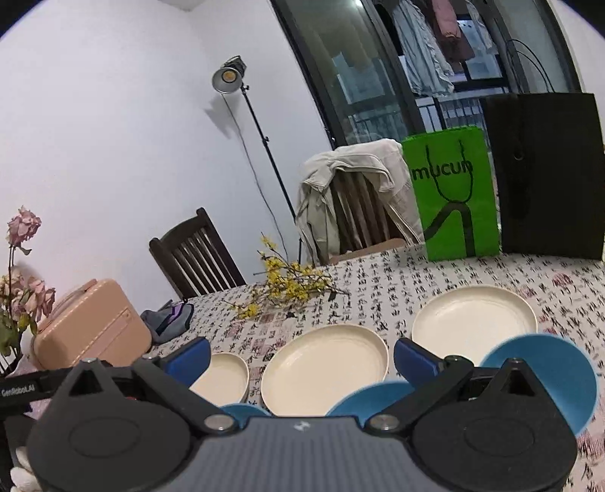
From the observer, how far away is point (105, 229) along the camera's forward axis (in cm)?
81.7

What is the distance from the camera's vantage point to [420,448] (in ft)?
0.15

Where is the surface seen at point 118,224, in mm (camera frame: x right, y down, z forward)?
(-691, -183, 875)

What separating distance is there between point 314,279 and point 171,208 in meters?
0.86

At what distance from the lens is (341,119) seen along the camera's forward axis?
1.86m

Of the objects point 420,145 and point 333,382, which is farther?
point 420,145

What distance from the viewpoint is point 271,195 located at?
1894 mm

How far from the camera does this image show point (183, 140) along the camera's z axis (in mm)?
1320

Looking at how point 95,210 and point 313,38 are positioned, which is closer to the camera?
point 95,210

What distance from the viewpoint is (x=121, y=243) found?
87.4 cm

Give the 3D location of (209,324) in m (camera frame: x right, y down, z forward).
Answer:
(-0.259, 0.140, 0.735)

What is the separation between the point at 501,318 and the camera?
0.37 m

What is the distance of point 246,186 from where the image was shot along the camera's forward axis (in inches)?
74.57

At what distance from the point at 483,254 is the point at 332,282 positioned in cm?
37.2

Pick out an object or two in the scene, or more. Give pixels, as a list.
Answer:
- largest blue bowl (544, 378)

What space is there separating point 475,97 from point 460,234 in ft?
12.32

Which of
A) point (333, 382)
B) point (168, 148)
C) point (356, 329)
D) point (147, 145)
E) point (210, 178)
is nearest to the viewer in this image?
point (333, 382)

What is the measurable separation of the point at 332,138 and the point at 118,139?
4.849ft
